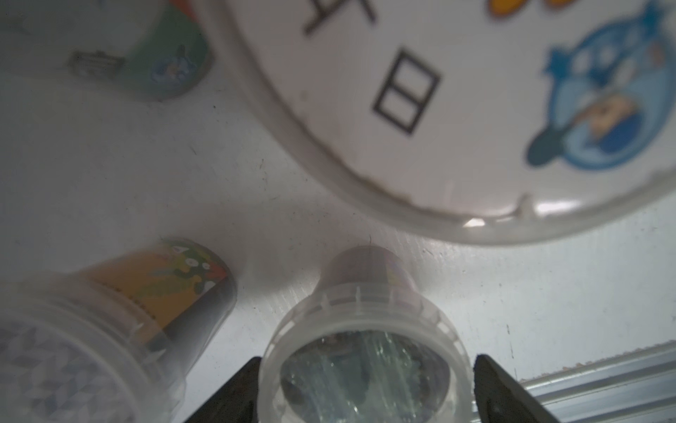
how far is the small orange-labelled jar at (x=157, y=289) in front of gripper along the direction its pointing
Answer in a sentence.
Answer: The along-axis distance from the fingertips to the small orange-labelled jar at (x=157, y=289) works out to 0.2 inches.
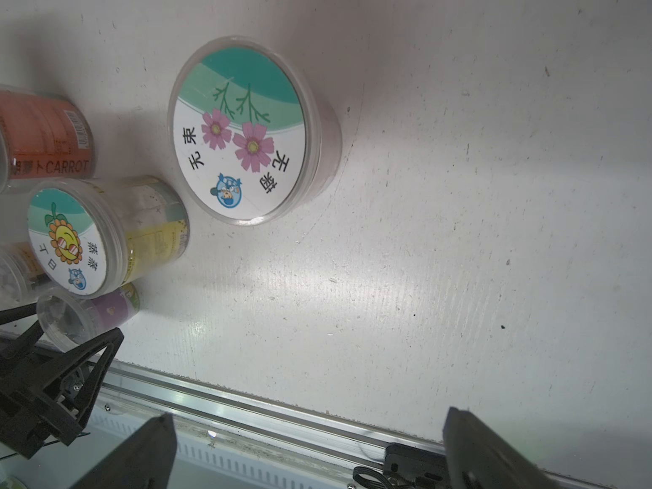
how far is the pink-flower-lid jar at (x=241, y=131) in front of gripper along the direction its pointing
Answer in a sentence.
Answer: The along-axis distance from the fingertips to the pink-flower-lid jar at (x=241, y=131) works out to 3.6 inches.
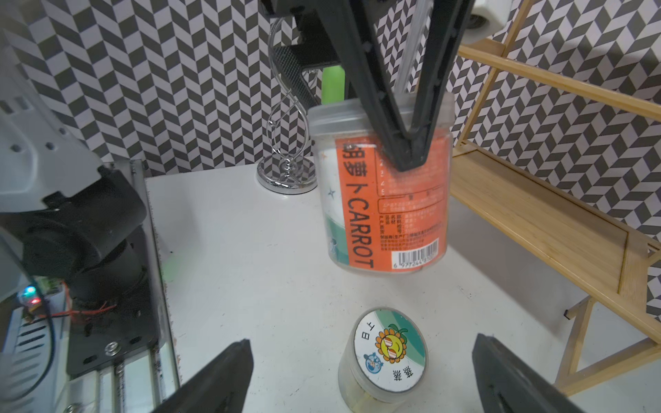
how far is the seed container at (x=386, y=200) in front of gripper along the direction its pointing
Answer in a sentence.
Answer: The along-axis distance from the fingertips to the seed container at (x=386, y=200) works out to 1.8 inches.
